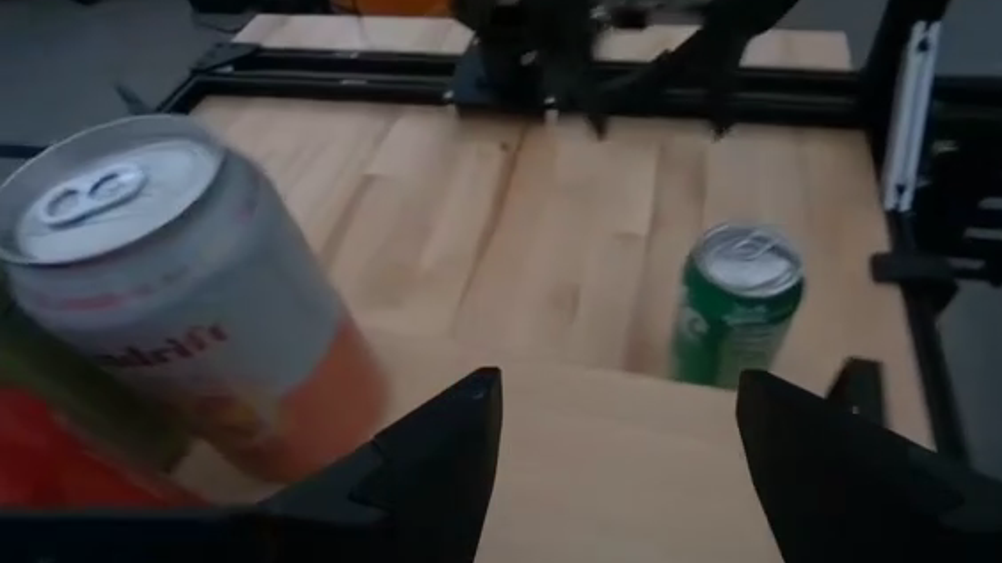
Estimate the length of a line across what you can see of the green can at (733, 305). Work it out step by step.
True size ≈ 5.8 cm
Edges: (682, 297), (792, 316)
Apparent size = √((792 − 682)² + (316 − 297)²) = 112 px
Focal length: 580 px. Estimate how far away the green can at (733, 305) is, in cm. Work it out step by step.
Depth = focal length × true size / apparent size = 580 × 5.8 / 112 = 30.0 cm
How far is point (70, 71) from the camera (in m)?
2.308
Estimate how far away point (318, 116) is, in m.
0.615
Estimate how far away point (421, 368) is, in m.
0.244
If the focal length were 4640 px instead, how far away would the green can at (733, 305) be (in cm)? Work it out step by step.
Depth = focal length × true size / apparent size = 4640 × 5.8 / 112 = 240.3 cm
